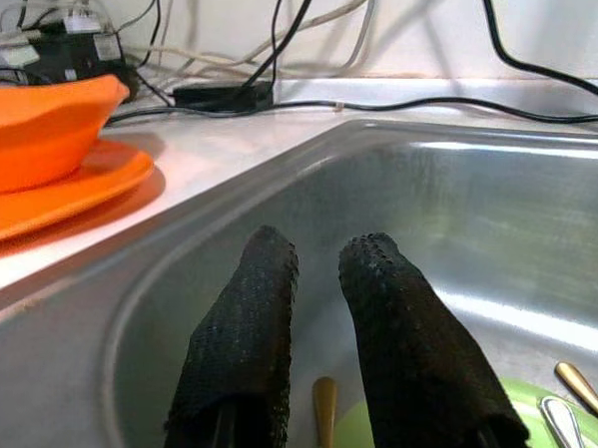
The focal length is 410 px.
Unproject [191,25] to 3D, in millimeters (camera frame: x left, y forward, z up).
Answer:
(164, 591, 302)

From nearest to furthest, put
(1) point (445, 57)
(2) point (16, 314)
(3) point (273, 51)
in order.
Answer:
(2) point (16, 314) → (1) point (445, 57) → (3) point (273, 51)

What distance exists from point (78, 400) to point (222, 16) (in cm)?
56.1

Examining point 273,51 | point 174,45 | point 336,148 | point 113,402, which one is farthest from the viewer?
point 174,45

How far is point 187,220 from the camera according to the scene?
233 millimetres

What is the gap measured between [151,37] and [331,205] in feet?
1.614

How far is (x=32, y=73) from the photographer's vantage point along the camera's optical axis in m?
0.593

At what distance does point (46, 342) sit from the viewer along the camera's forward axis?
141 mm

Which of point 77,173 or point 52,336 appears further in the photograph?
point 77,173

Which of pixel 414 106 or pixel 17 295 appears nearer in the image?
pixel 17 295

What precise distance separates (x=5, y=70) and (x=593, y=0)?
2.465 feet

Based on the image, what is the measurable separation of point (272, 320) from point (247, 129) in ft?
1.317

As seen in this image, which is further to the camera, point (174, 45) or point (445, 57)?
point (174, 45)

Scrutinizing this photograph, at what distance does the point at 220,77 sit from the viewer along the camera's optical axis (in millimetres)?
585

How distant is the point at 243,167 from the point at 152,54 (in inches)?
17.02

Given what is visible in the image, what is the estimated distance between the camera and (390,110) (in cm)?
46.7

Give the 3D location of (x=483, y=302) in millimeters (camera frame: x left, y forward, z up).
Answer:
(-176, 377, -75)

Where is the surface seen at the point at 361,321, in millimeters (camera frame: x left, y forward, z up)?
(-14, 86, -21)

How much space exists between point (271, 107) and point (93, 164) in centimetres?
26.5

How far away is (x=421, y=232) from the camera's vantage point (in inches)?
14.93

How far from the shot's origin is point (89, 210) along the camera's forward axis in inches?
9.97

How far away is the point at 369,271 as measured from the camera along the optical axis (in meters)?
0.086

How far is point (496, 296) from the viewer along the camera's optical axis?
0.373m
